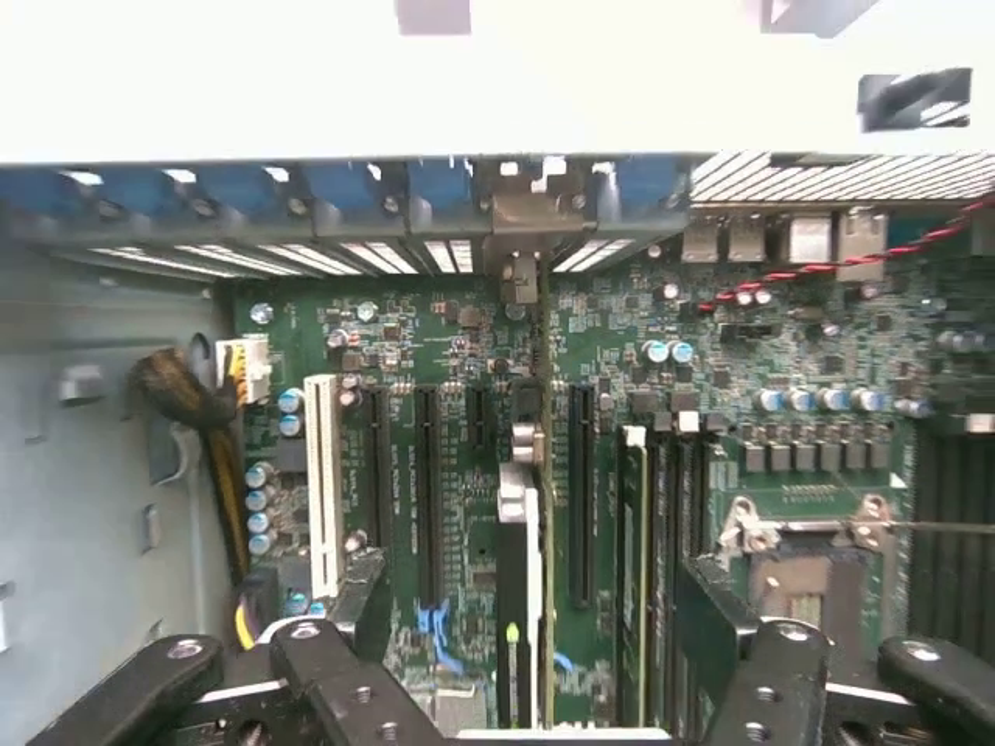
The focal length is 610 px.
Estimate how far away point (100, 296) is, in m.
0.17
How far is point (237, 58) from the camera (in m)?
0.09
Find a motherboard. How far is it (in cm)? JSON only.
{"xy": [689, 400], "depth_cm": 24.4}
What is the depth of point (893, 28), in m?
0.26
